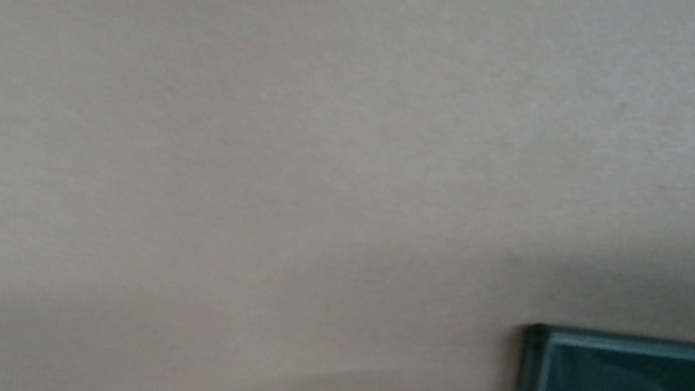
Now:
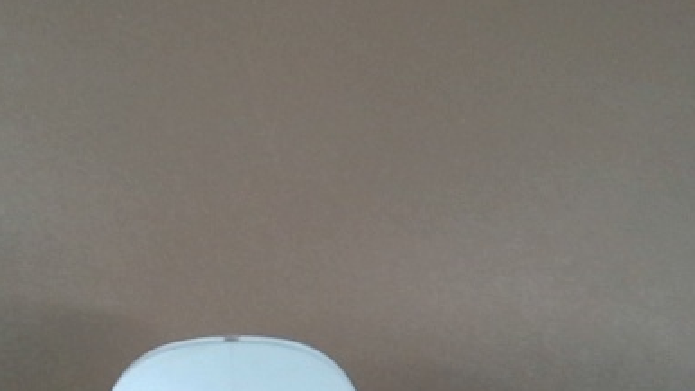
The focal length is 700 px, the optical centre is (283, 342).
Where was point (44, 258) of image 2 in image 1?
out of view
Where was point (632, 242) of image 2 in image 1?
out of view
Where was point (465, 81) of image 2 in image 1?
out of view
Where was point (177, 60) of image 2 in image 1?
out of view
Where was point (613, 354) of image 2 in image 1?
out of view
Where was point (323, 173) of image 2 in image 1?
out of view
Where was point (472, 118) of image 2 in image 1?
out of view
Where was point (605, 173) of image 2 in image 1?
out of view
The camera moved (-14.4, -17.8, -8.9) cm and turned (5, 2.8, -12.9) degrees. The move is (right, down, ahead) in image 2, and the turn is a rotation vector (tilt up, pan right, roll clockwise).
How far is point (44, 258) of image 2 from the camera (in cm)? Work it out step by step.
In image 1: out of view, so can't triangulate
Depth ≈ 25.5 cm
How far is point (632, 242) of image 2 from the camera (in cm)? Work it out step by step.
In image 1: out of view, so can't triangulate
Depth ≈ 27.0 cm
